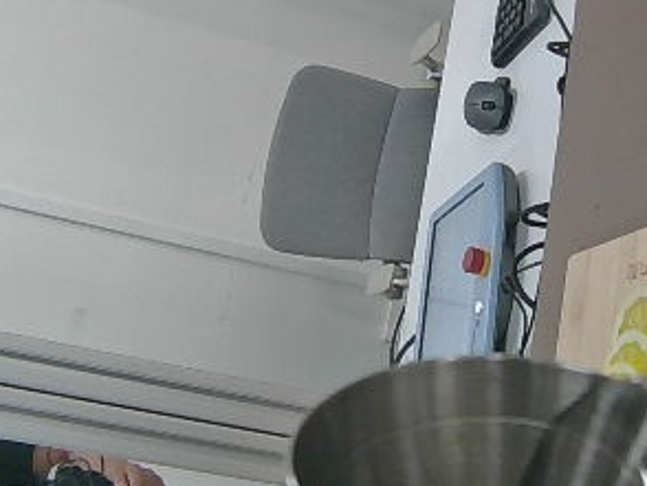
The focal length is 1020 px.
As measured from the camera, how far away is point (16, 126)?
259.1 cm

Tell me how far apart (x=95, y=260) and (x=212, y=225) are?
0.30m

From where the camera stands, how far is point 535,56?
45.77 inches

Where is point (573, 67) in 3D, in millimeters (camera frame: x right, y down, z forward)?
(193, -137, 780)

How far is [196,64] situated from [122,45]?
19.3 centimetres

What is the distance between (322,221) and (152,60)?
744mm

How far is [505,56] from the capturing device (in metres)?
1.24

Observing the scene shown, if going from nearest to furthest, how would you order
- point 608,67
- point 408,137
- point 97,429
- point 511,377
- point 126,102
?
point 511,377, point 97,429, point 608,67, point 408,137, point 126,102

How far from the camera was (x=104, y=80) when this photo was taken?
265.6 cm

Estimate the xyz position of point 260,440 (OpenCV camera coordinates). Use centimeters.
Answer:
(-3.9, 12.5, 65.0)

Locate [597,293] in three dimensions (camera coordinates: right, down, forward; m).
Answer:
(0.167, 0.031, 0.613)

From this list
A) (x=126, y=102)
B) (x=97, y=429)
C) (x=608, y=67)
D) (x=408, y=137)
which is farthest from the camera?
(x=126, y=102)

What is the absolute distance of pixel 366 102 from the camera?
2330 millimetres

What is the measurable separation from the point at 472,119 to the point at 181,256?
1.49 m

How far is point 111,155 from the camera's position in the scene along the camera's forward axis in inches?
103.50

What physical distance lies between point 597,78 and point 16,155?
2081 millimetres

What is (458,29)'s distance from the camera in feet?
4.91

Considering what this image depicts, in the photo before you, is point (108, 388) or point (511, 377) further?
point (108, 388)

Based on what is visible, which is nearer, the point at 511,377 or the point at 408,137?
the point at 511,377

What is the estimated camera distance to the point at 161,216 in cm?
262.8

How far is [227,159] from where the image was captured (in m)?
2.69

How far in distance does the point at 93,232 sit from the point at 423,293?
1498mm

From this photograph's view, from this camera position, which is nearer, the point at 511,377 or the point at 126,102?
the point at 511,377
